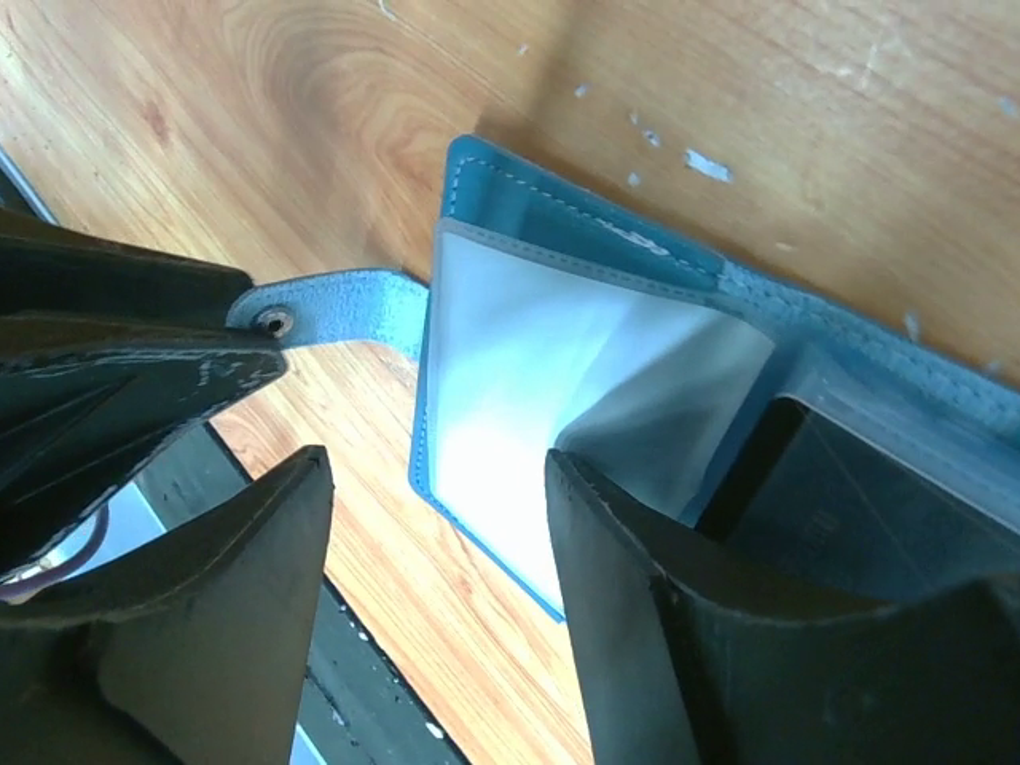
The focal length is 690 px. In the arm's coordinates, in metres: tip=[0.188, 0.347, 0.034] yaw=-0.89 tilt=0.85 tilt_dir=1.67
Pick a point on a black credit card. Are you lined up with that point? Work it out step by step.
Black credit card: pixel (864, 494)
Where the gripper would land, going straight down: (458, 441)
Gap right in the image: about 0.080 m
Gap up in the image: about 0.025 m, ignoring height (the point only appears below the landing spot because of the viewpoint)
Image right, in the arm's axes = (cos(yaw), sin(yaw)) = (cos(-0.89), sin(-0.89)) = (0.629, -0.777)
Image up, in the arm's axes = (-sin(yaw), cos(yaw)) = (0.777, 0.629)
Move = gap right * image right + gap up * image up = 0.080 * (0.629, -0.777) + 0.025 * (0.777, 0.629) = (0.070, -0.046) m
Goal = tip + move = (0.188, 0.347) + (0.070, -0.046) = (0.258, 0.301) m
Distance to move = sqrt(0.070^2 + (-0.046)^2) = 0.084 m
Lined up (within 0.02 m)? 0.084 >= 0.02, so no
